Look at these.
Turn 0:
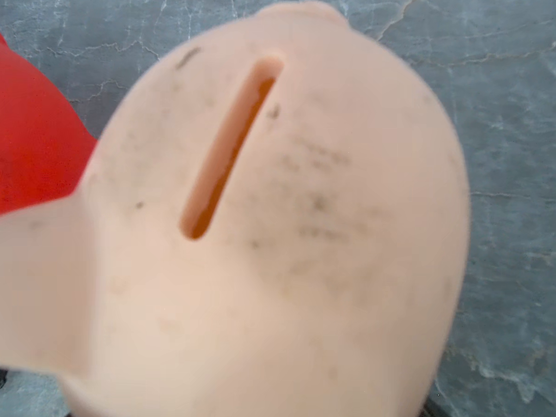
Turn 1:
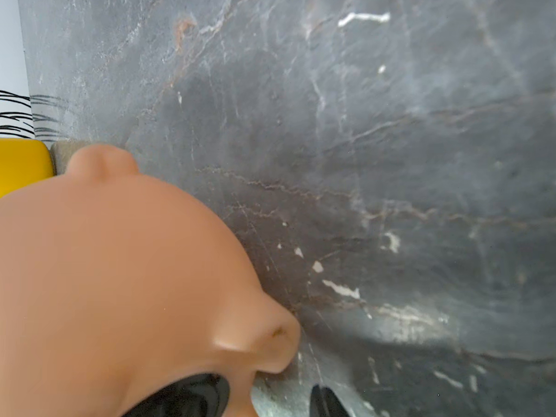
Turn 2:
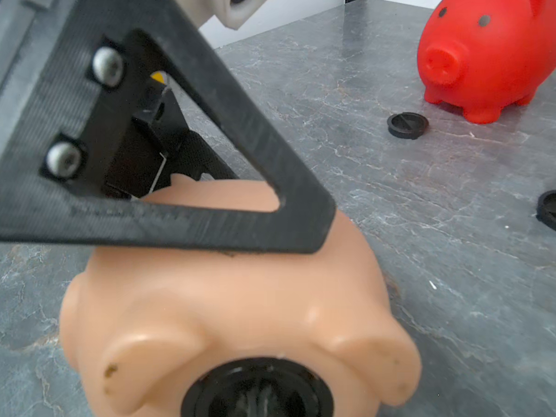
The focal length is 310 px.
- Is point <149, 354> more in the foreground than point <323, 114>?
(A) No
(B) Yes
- B
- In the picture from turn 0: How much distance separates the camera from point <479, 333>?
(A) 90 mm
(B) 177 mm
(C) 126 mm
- C
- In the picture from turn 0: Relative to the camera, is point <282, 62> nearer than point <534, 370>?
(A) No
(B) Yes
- B
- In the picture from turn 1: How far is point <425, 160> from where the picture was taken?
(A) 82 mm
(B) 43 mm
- A
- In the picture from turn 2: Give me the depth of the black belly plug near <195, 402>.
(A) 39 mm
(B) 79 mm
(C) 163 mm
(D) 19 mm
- B
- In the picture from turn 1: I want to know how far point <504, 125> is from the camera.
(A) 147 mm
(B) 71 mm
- B
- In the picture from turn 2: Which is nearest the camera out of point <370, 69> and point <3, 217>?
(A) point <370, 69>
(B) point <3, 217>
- B
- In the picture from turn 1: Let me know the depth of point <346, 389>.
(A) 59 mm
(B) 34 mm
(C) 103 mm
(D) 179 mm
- C
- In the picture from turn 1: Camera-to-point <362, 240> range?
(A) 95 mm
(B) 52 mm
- A
